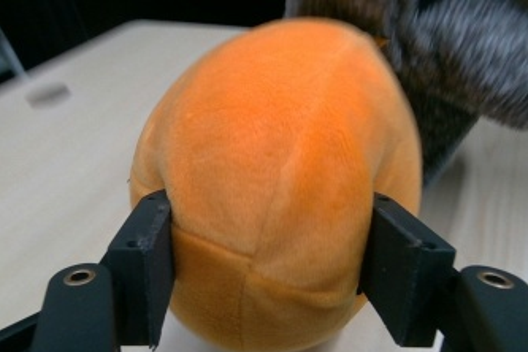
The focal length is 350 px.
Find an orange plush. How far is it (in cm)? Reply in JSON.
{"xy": [278, 137], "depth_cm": 8.3}
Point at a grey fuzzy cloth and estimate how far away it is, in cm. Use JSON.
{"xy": [476, 51], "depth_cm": 15.3}
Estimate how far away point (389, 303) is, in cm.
8.1
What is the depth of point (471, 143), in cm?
26.1
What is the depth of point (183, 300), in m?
0.093
